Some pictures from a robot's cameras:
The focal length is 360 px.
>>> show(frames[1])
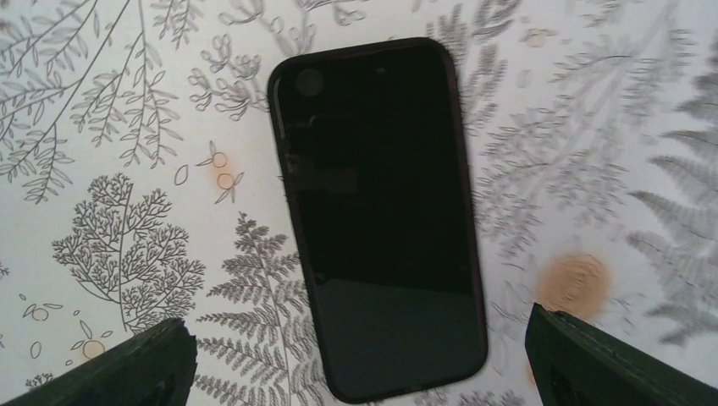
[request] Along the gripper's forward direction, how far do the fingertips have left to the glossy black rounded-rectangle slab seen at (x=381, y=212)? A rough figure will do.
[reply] approximately 72 millimeters
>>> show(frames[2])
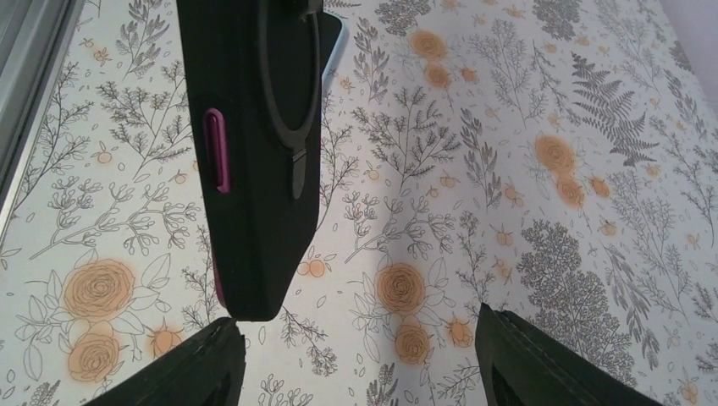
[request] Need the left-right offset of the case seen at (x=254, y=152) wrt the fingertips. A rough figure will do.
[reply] left: 28 millimeters
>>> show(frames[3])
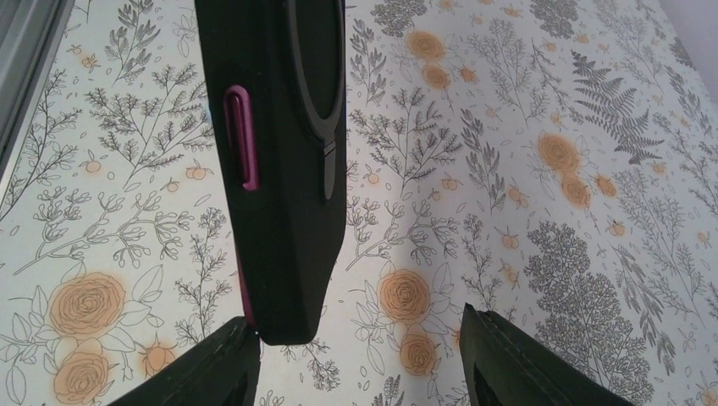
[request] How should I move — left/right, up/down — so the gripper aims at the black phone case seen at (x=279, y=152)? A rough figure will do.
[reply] left: 17 millimeters and up: 51 millimeters
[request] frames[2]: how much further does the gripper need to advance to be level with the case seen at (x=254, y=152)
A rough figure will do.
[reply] approximately 14 millimeters
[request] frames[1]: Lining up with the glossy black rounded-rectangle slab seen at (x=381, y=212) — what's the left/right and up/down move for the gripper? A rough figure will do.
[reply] right: 6 millimeters and up: 1 millimeter
